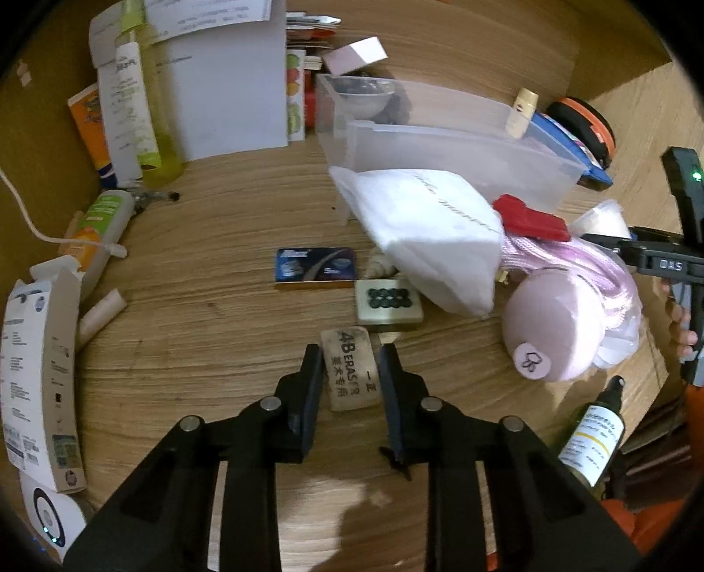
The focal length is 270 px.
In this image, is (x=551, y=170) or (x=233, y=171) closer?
(x=551, y=170)

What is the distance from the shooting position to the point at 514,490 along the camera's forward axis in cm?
4.1

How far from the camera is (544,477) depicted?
0.043m

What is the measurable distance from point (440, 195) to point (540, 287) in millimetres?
73

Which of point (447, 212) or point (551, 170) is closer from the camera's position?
point (447, 212)

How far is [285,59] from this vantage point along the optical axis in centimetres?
18.1

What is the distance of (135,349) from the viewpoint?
0.395ft

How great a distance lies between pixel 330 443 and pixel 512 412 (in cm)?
9.8

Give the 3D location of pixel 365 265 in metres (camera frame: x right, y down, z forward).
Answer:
(0.008, -0.013, 0.170)

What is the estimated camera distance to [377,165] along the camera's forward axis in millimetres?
155

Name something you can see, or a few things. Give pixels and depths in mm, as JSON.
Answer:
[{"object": "wooden counter", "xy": [198, 317], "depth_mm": 139}]

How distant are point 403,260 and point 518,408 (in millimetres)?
107

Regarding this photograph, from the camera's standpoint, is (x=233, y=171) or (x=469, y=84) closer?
(x=233, y=171)

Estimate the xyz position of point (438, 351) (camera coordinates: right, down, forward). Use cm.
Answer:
(4.7, 3.6, 13.9)

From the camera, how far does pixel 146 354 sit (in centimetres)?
12.0

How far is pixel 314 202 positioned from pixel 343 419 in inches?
6.16

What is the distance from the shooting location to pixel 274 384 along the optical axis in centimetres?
12.3

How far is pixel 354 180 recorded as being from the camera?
13.4 centimetres
